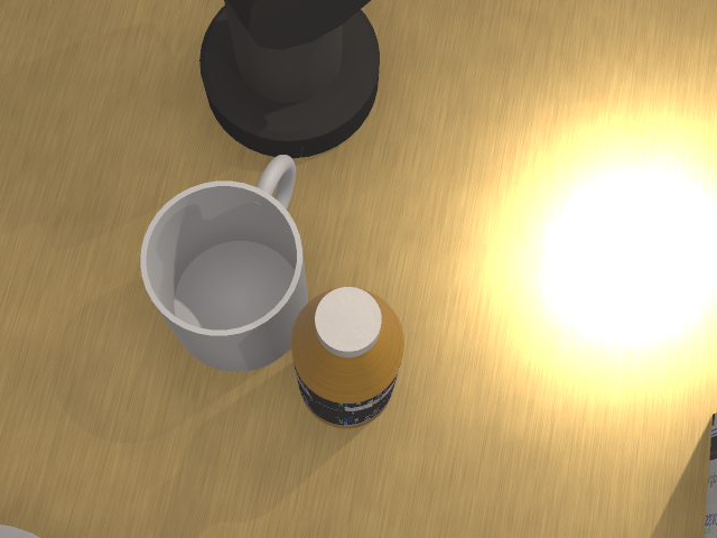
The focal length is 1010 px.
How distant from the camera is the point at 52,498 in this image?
584mm

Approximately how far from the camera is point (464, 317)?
619mm

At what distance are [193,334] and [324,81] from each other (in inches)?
7.23

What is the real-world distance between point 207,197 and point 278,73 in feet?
0.290

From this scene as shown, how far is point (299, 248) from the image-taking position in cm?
52.8

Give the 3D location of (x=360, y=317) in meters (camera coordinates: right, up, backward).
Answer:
(0.001, -0.022, -0.456)

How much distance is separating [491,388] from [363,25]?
238 mm

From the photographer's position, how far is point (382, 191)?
0.642 meters

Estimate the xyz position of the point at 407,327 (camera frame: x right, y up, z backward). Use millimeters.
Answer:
(30, -36, -617)

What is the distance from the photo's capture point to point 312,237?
2.074 feet

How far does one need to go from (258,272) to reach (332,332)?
176 mm

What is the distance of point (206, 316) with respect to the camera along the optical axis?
612mm

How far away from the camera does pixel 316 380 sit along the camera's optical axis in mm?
490

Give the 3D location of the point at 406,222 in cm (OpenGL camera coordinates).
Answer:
(3.0, 2.9, -63.6)

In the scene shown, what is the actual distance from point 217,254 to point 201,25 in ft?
0.534

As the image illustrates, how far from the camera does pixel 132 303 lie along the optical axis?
2.028ft

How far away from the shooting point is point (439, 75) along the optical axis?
0.665 metres

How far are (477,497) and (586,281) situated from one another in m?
0.148
